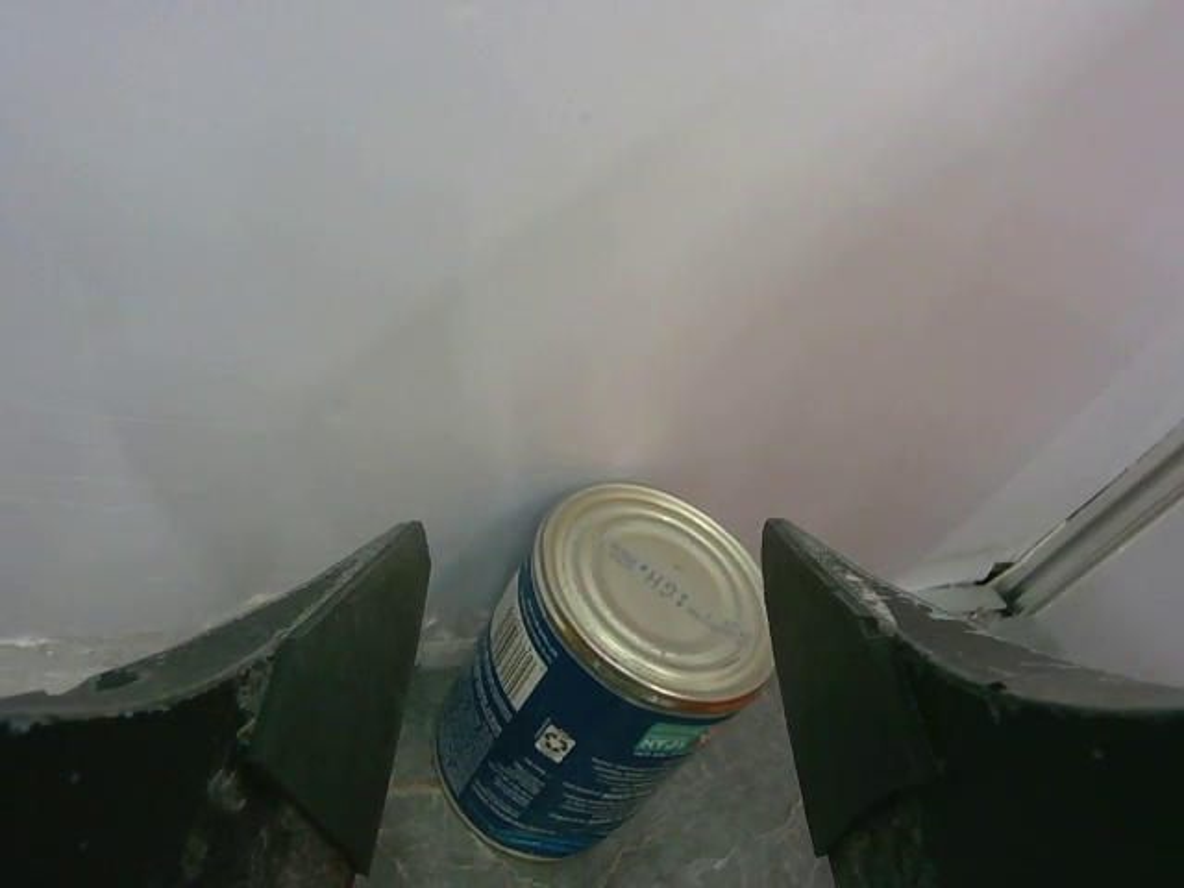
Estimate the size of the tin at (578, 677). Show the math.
Real size ≈ 13.4 cm
Endpoints: (453, 803), (725, 531)
Size in the image = √((725 − 453)² + (803 − 531)²) = 385 px
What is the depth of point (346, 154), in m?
0.148
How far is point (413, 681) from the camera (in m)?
0.284
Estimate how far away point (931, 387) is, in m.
0.300
